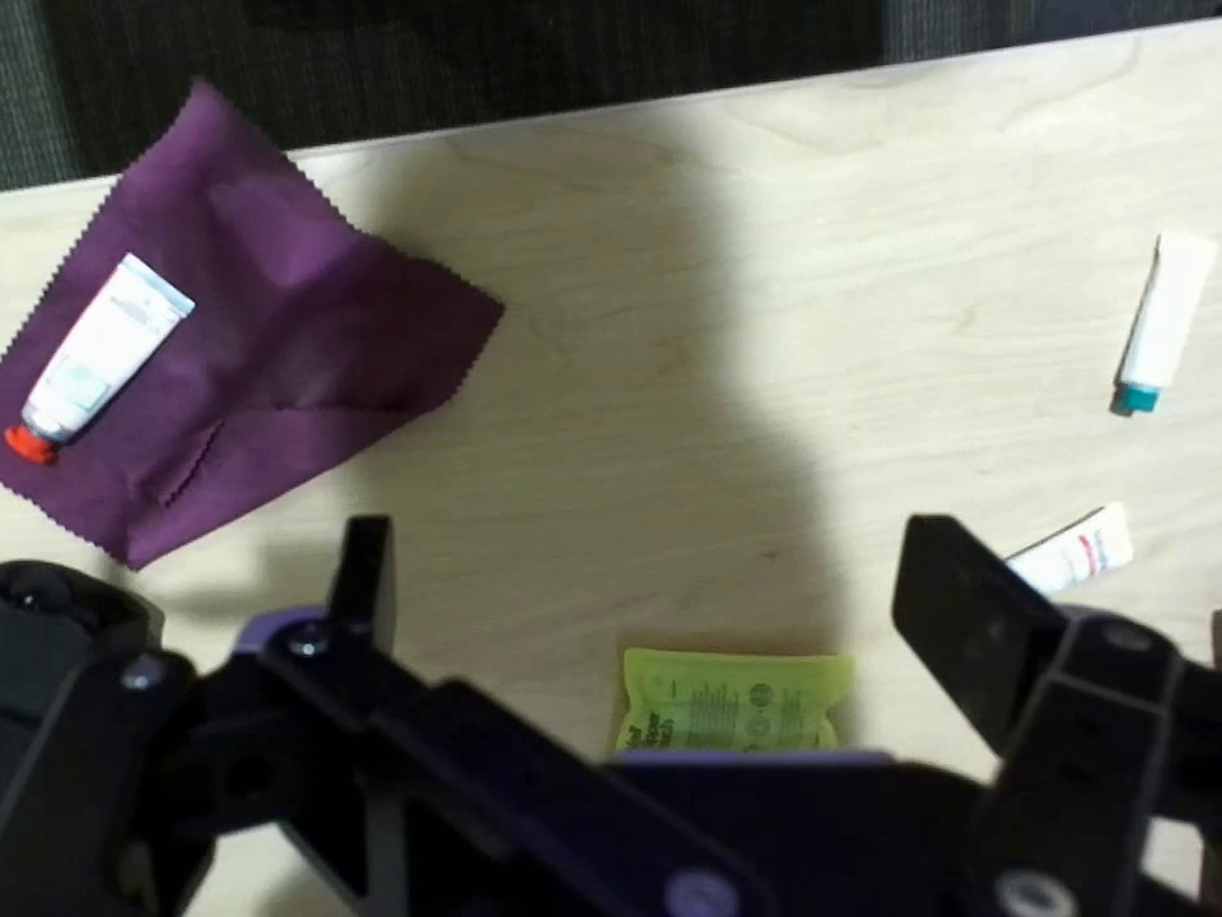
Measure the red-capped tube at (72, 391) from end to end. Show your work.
Actual span ≈ 8.8 cm
Edge pixels: (22, 456), (161, 279)
Span in pixels = sqrt((161 - 22)^2 + (456 - 279)^2) = 225 px
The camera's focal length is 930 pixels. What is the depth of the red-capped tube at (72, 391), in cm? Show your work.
Depth = focal length * actual span / span in pixels = 930 * 8.8 / 225 = 36.4 cm
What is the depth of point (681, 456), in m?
0.378
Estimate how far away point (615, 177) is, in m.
0.353
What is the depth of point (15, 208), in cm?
34.2
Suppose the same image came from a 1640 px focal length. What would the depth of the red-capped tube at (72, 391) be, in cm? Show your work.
Depth = focal length * actual span / span in pixels = 1640 * 8.8 / 225 = 64.1 cm
